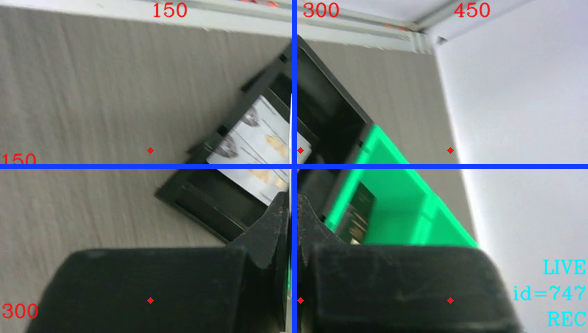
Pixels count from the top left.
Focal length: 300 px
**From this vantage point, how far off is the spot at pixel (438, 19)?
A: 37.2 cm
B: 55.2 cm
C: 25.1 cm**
B

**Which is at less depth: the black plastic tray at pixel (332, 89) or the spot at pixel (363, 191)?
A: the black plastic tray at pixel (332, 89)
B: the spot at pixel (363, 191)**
A

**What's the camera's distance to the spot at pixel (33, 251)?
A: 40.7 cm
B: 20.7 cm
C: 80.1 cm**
B

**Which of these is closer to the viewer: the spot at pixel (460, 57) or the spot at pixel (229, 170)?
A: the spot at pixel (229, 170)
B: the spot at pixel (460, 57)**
A

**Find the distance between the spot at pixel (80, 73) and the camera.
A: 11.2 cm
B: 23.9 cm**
B

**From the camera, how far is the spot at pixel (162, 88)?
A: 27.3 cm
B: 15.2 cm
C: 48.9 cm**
A

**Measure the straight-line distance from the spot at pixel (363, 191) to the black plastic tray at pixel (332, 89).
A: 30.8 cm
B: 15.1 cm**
B

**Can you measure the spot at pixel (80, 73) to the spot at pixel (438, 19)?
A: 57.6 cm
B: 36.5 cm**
A

